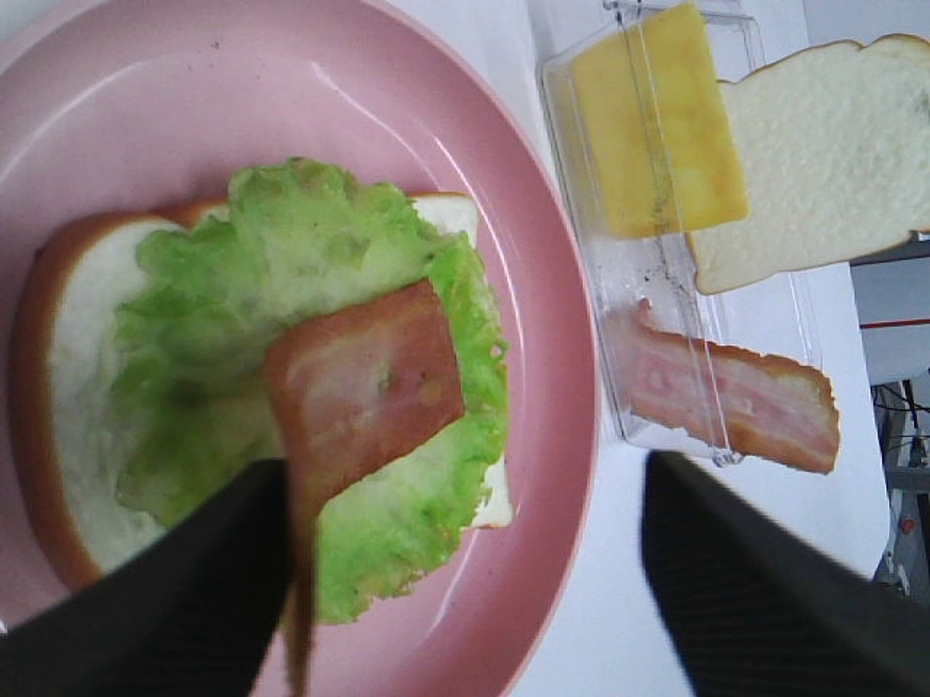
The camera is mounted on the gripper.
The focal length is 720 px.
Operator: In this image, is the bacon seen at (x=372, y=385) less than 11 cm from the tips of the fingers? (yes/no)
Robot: Yes
